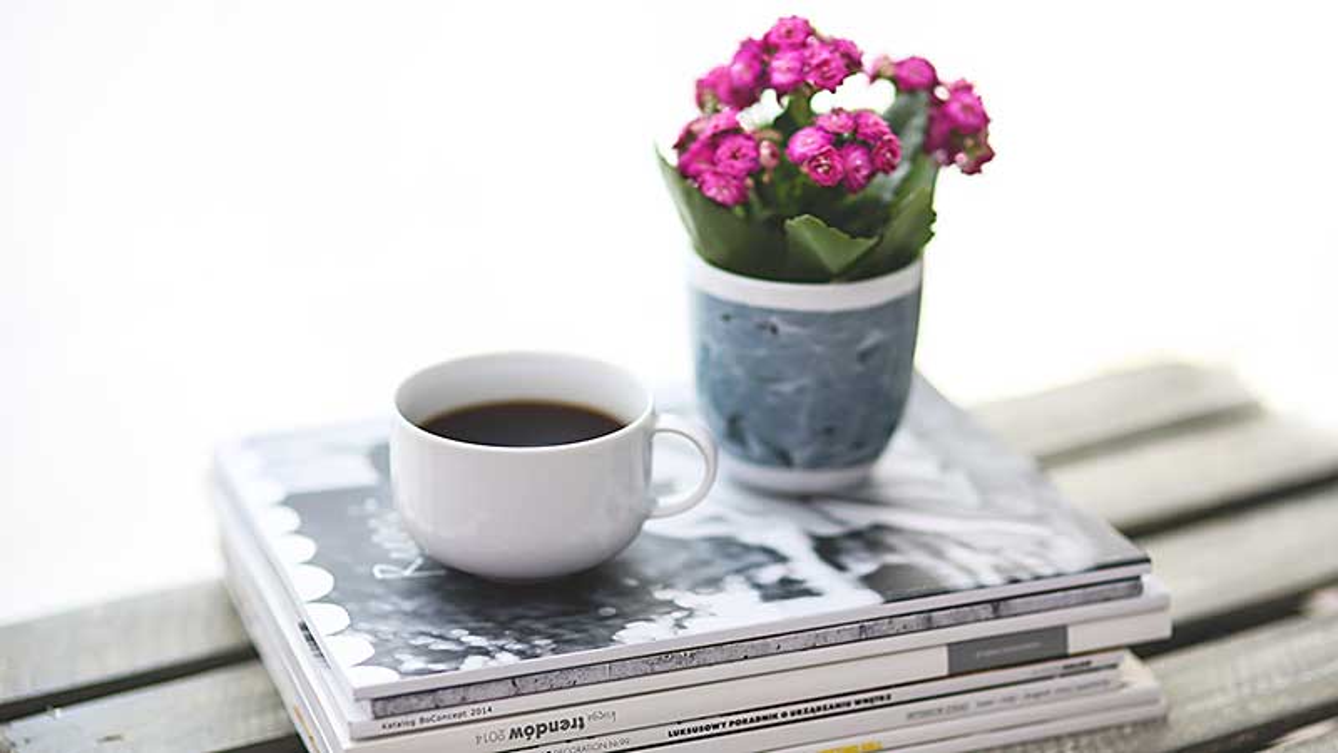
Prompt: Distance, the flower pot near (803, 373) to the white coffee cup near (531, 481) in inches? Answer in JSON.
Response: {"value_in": 5.5}

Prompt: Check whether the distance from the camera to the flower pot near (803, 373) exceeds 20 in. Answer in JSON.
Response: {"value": true}

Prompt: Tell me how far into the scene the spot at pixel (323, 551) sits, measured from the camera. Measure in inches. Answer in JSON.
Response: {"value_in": 40.8}

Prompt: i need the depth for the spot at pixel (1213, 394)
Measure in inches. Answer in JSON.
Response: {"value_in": 51.3}

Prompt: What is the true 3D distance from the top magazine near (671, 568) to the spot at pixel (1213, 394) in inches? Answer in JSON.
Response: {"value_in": 14.5}

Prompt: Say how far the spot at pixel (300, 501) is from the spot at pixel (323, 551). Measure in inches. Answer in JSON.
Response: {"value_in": 1.8}

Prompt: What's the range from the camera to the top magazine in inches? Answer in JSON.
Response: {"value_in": 40.9}

